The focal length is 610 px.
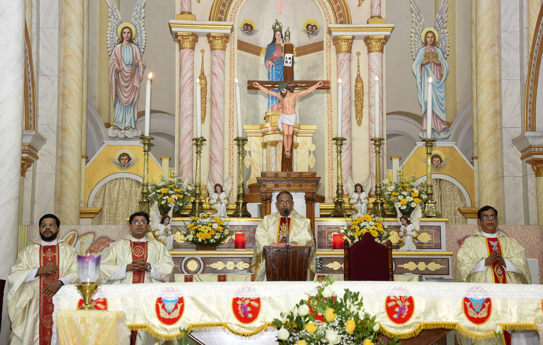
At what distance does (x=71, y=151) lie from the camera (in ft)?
37.4

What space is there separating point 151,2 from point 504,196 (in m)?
8.01

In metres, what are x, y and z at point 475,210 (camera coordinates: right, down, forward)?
(3.96, 0.74, 11.87)

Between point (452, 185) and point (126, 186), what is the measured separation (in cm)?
654

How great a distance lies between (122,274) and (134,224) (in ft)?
1.94

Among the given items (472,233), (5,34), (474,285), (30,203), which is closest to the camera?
(474,285)

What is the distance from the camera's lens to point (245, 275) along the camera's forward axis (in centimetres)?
789

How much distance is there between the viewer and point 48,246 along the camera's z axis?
650cm

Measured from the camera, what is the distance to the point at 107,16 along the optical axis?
41.6 feet

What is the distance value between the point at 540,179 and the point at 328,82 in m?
3.89

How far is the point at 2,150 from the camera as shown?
7.10 metres

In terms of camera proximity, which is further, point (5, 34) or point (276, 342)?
point (5, 34)

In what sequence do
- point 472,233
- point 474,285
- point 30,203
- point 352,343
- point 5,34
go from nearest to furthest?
1. point 352,343
2. point 474,285
3. point 5,34
4. point 472,233
5. point 30,203

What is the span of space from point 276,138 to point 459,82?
409 cm

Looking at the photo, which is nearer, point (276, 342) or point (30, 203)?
point (276, 342)

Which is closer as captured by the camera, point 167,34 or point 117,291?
point 117,291

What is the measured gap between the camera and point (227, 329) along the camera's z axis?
5.07m

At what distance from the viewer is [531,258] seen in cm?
883

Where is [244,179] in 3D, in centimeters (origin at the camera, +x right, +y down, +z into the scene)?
(-55, 15, 1248)

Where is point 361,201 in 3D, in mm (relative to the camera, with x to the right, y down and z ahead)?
(1364, 436, 9281)

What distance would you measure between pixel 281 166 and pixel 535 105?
4605 millimetres

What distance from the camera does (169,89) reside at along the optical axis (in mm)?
12664

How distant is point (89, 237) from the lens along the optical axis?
29.0 ft
